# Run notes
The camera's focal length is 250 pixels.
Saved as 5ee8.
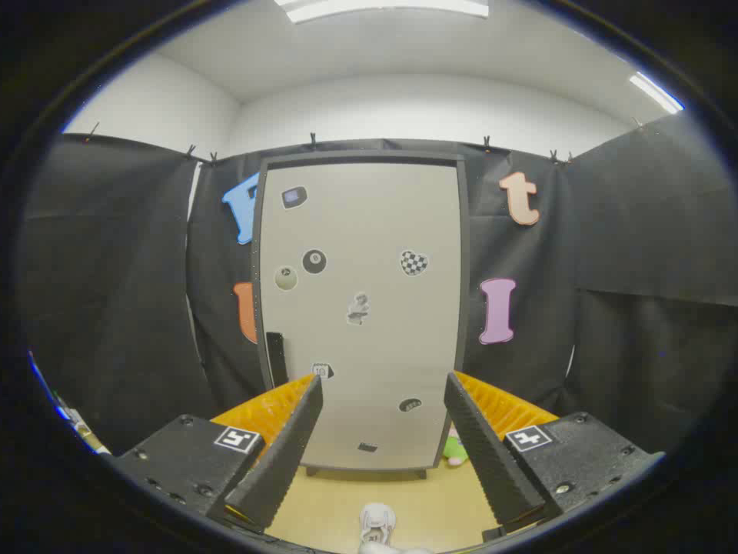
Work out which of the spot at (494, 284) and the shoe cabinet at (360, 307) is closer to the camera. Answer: The shoe cabinet at (360, 307)
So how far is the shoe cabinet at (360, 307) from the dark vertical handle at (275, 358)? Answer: 185mm
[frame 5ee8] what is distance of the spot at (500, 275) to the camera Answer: 1033mm
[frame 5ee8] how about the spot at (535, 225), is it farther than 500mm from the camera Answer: Yes
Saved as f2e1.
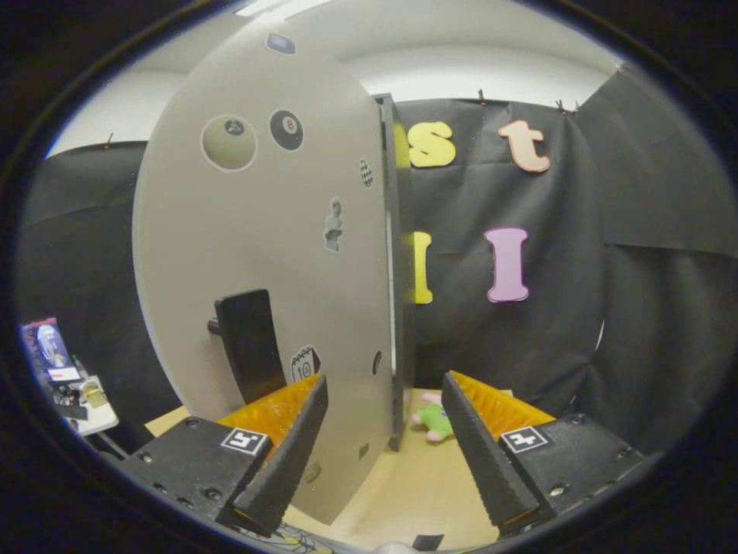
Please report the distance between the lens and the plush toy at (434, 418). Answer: 556mm
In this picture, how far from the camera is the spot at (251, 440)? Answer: 67mm
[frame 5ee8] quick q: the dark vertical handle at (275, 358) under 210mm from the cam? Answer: No
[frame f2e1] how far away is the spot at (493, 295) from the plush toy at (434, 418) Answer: 545mm
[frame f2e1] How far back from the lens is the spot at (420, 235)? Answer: 922mm
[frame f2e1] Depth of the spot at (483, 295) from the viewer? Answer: 865mm
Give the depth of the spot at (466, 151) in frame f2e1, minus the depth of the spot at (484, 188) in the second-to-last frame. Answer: -204mm
